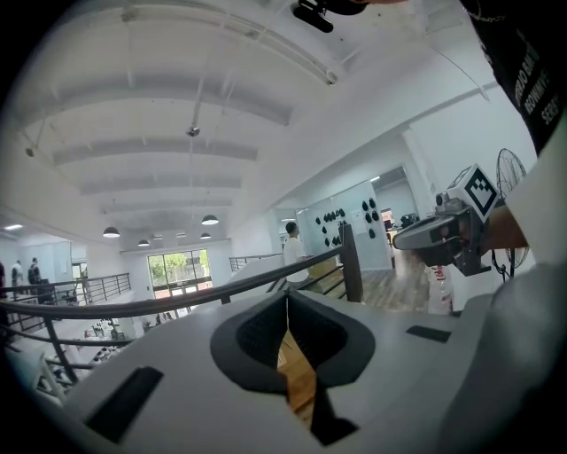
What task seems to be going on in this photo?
Someone seems to be holding or moving a hand-held gripper near an upstairs railing, but the exact task isn't clear.
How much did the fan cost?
The photo doesn't show what the fan cost, so I can't tell.
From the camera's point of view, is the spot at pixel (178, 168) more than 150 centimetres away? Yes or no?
yes
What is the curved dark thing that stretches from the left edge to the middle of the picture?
It is a metal railing with a dark handrail.
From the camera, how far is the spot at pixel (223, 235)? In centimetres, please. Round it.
629 centimetres
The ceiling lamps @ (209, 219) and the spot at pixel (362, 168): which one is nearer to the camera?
the spot at pixel (362, 168)
